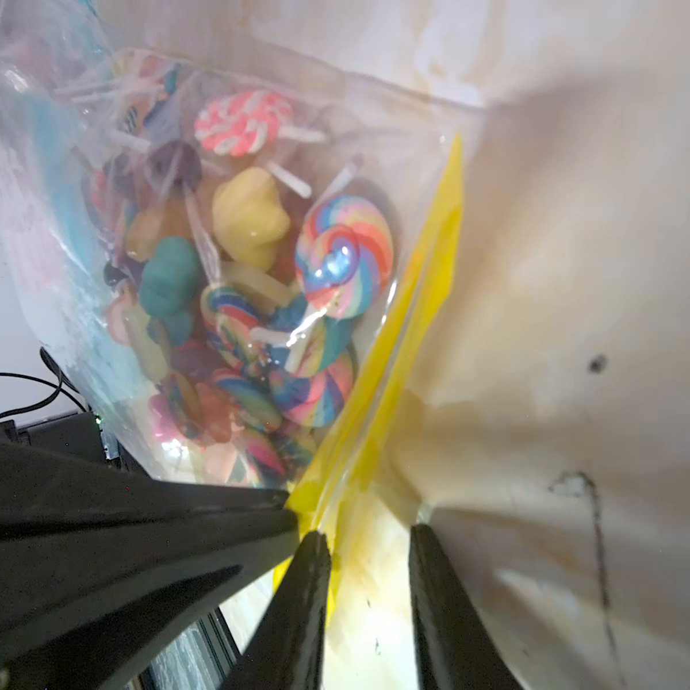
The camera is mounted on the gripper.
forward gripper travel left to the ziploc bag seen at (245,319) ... 3 centimetres
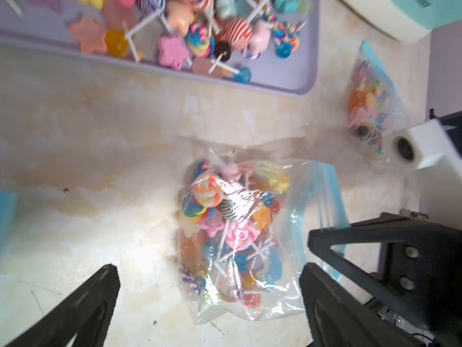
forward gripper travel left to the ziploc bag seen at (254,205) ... 8 centimetres
